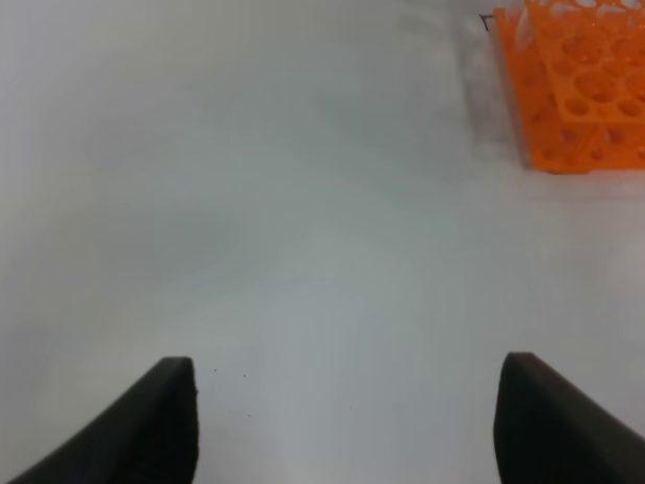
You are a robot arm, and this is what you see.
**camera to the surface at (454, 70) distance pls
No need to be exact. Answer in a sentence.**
Along the camera's viewing axis, the surface at (454, 70) is 50 centimeters out.

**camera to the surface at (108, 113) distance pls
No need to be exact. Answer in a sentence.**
Along the camera's viewing axis, the surface at (108, 113) is 45 centimeters out.

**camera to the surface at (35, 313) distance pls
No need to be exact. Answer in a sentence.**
Along the camera's viewing axis, the surface at (35, 313) is 36 centimeters out.

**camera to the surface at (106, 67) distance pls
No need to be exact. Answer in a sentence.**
Along the camera's viewing axis, the surface at (106, 67) is 47 centimeters out.

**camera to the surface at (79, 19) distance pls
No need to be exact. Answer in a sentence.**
Along the camera's viewing axis, the surface at (79, 19) is 50 centimeters out.

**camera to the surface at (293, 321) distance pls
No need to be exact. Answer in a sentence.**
Along the camera's viewing axis, the surface at (293, 321) is 37 centimeters out.

